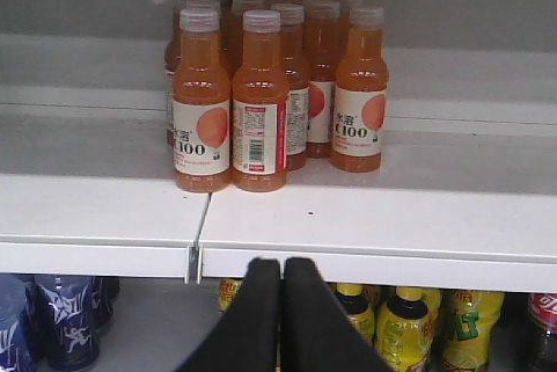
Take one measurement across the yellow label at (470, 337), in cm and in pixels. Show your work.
Real size ≈ 5.8 cm
Edge pixels: (444, 334), (489, 340)
Size in the image = √((489 − 444)² + (340 − 334)²) = 45 px
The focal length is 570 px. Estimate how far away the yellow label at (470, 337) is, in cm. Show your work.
Depth = focal length × real size / size in the image = 570 × 5.8 / 45 = 73.5 cm
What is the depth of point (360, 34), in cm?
66.3
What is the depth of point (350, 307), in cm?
66.6
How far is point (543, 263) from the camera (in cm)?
54.7
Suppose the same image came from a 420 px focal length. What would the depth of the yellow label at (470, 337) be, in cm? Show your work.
Depth = focal length × real size / size in the image = 420 × 5.8 / 45 = 54.1 cm
